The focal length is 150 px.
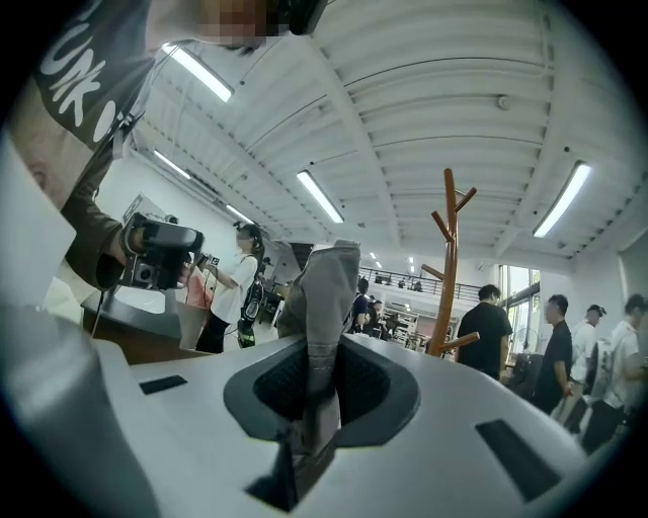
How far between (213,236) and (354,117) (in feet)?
16.739

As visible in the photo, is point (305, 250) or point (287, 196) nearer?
point (287, 196)

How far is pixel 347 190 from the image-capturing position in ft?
7.773

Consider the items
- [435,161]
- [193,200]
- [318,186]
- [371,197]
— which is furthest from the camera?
[193,200]

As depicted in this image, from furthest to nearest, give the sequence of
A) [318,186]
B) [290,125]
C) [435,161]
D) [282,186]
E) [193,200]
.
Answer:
[193,200] > [282,186] > [318,186] > [290,125] > [435,161]

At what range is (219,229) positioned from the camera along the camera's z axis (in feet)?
14.646

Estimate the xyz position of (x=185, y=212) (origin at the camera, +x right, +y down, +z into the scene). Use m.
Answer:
(-4.216, -1.362, 3.605)

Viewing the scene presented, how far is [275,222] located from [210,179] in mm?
2211

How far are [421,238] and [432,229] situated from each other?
0.399m

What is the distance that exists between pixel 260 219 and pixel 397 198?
393.0cm

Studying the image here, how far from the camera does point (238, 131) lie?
1.741m

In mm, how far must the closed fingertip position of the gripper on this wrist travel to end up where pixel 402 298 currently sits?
6066

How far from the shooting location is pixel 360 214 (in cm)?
283.9

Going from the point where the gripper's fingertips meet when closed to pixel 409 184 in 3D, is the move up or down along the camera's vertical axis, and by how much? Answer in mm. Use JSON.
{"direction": "up", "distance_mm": 1030}

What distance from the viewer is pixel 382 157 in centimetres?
157.7

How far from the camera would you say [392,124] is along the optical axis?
1167 millimetres

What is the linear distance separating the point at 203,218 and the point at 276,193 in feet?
10.050

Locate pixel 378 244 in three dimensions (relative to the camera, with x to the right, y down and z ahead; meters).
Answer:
(1.221, -0.307, 3.382)

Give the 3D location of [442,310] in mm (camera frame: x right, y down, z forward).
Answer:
(291, 129, 311)

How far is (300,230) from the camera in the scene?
14.906 ft

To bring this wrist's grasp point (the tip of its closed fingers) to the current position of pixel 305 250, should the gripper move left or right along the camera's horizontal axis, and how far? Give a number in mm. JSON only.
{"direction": "left", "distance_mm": 609}

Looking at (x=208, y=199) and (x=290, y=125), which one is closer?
(x=290, y=125)

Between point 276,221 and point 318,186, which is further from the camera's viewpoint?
point 276,221

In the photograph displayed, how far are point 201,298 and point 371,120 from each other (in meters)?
2.738

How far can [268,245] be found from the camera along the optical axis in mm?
4835

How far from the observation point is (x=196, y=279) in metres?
1.537

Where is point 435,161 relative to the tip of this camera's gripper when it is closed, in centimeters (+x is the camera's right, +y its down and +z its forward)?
(124.2, -112.7, 120.7)
